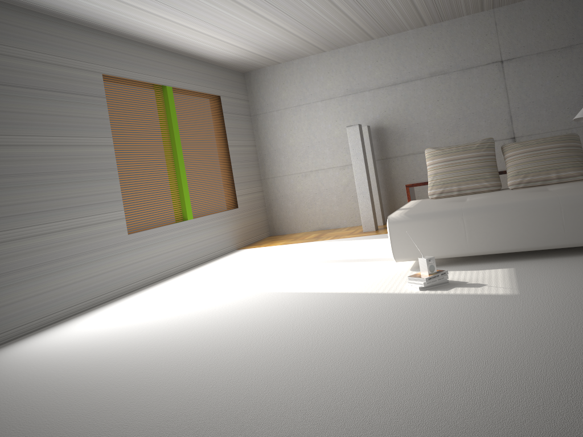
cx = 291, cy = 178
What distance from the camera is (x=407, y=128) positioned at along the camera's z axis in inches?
334

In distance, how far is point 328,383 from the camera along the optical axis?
8.05 feet

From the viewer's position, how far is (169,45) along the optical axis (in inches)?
280

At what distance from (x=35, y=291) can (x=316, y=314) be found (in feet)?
9.07

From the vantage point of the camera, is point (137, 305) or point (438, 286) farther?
point (137, 305)

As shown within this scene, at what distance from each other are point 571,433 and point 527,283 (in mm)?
2047

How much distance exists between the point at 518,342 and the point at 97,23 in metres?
5.39

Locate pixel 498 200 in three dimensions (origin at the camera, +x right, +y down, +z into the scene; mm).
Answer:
(1895, 199, 4610)

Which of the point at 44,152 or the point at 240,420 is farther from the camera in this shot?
the point at 44,152

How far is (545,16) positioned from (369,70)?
2791mm

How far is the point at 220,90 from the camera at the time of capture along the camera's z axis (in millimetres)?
8575

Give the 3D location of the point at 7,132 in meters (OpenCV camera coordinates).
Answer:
(-2.64, -0.43, 4.67)

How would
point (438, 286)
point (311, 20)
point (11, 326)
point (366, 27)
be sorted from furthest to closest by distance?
1. point (366, 27)
2. point (311, 20)
3. point (11, 326)
4. point (438, 286)

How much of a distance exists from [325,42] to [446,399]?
22.8 feet

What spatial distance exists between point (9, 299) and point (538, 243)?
15.1 ft

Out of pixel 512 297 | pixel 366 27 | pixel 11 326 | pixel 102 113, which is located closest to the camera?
pixel 512 297

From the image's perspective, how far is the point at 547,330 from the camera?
2676 mm

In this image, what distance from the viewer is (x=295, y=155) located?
9.27 metres

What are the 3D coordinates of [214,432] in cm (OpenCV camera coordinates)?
(-33, 108, 214)

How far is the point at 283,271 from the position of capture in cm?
567

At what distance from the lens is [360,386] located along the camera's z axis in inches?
92.9

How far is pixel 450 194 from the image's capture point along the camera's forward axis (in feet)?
18.7
